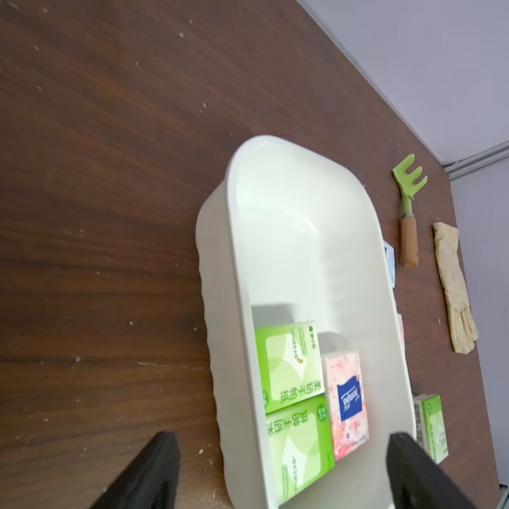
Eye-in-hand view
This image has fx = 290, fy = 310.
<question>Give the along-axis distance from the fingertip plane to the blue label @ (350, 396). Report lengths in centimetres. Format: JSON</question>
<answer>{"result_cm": 10.5}</answer>
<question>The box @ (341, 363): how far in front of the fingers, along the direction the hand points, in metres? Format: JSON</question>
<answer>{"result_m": 0.119}</answer>
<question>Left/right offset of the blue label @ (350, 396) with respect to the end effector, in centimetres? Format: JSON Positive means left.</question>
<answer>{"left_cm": -5.0}</answer>
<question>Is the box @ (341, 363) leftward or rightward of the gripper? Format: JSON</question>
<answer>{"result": "right"}</answer>
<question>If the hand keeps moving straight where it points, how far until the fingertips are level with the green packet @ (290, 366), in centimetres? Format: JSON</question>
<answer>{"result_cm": 8.8}</answer>
